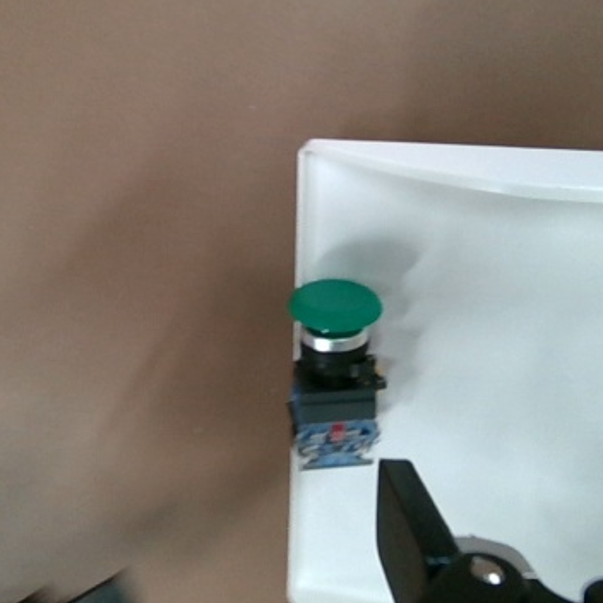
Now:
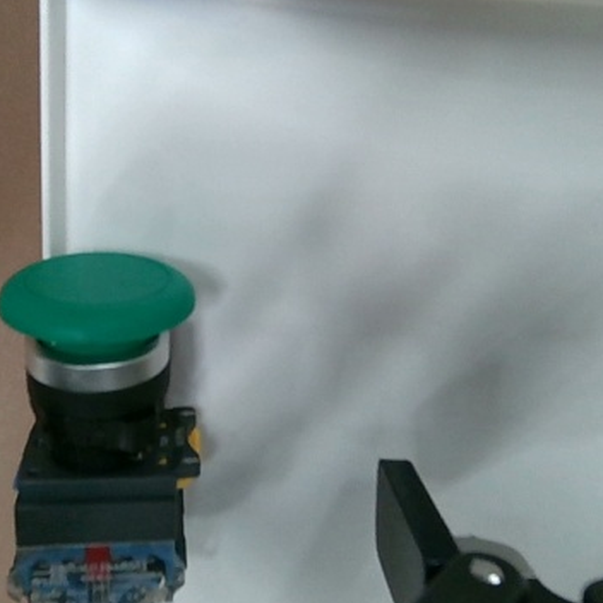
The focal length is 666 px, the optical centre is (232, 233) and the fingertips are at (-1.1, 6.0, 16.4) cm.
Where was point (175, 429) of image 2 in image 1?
[371, 365]
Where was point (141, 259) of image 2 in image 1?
[351, 284]
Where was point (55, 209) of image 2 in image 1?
[304, 254]
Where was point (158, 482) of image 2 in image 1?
[366, 392]
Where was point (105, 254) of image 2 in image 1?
[333, 280]
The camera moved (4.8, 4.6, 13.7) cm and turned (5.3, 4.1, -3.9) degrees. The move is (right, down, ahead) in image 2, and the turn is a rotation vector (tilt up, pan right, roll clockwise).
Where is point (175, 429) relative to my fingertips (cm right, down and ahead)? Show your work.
Match in image 1: (371, 365)
Lens distortion: small
Corrected for the turn = (371, 365) rotated by (-5.3, -4.1, 3.9) degrees = (313, 436)
Disparity in x = 313 - 175 = 138 px
Pixels from centre = 313 - 232 = 81 px
Depth = (focal length × move right - pixels from centre × move ahead) / disparity = (666 × 4.8 - 81 × 13.7) / 138 = (3196.8 - 1109.7) / 138 = 2087.1 / 138 = 15.1 cm
Right of the camera = (x - centre x) × depth / focal length = (175 - 232) × 15.1 / 666 = -1.3 cm
Down from the camera = (y - centre y) × depth / focal length = (429 - 233) × 15.1 / 666 = 4.4 cm
Offset = (right, down, depth) - fingertips = (-1.3, 4.4, 15.1) - (-1.1, 6.0, 16.4) = (-0.2, -1.6, -1.3) cm
Between the fingers? maybe
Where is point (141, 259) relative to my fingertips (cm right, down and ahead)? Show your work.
Match in image 1: (351, 284)
Lens distortion: small
Corrected for the turn = (351, 284) rotated by (-5.3, -4.1, 3.9) degrees = (298, 352)
Disparity in x = 298 - 141 = 157 px
Pixels from centre = 298 - 232 = 66 px
Depth = (focal length × move right - pixels from centre × move ahead) / disparity = (666 × 4.8 - 66 × 13.7) / 157 = (3196.8 - 904.2) / 157 = 2292.6 / 157 = 14.6 cm
Right of the camera = (x - centre x) × depth / focal length = (141 - 232) × 14.6 / 666 = -2.0 cm
Down from the camera = (y - centre y) × depth / focal length = (259 - 233) × 14.6 / 666 = 0.6 cm
Offset = (right, down, depth) - fingertips = (-2.0, 0.6, 14.6) - (-1.1, 6.0, 16.4) = (-0.9, -5.4, -1.8) cm
Between the fingers? no
